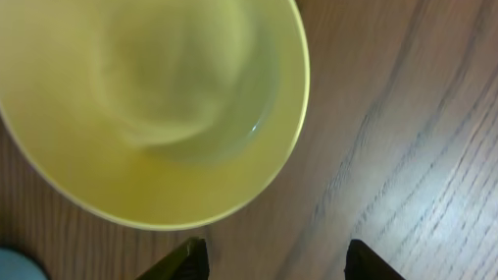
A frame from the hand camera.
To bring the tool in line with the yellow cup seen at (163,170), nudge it left.
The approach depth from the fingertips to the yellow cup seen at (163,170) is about 7.1 centimetres.
